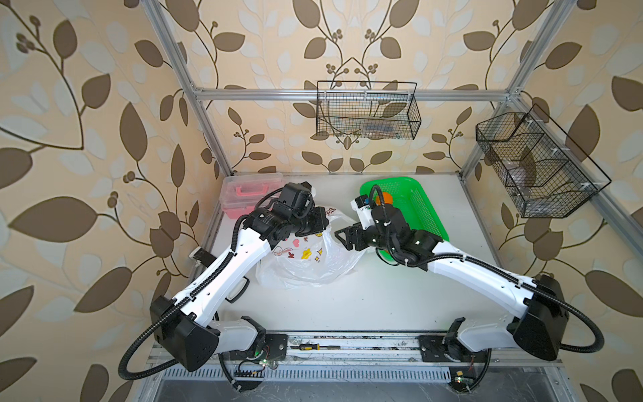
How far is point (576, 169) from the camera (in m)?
0.659
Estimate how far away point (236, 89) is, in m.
0.947
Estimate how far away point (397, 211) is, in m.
0.569
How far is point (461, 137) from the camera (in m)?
1.104
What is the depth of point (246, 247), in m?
0.475
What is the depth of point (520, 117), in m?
0.843
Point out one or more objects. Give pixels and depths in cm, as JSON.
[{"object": "screwdriver on rail", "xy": [304, 347], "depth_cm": 74.5}]
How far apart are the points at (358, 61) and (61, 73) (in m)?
0.776
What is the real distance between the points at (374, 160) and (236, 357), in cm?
95.4
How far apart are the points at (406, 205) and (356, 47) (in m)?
0.655
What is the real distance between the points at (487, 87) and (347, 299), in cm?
94.0
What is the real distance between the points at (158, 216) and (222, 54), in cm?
58.8
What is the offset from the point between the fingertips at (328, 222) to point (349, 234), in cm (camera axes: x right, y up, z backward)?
5.7, -2.5, 8.3
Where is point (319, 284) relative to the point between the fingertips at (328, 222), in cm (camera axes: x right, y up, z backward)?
-3.0, -20.0, -2.7
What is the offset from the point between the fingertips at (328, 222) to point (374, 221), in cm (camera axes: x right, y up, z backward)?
10.9, 1.7, 17.7
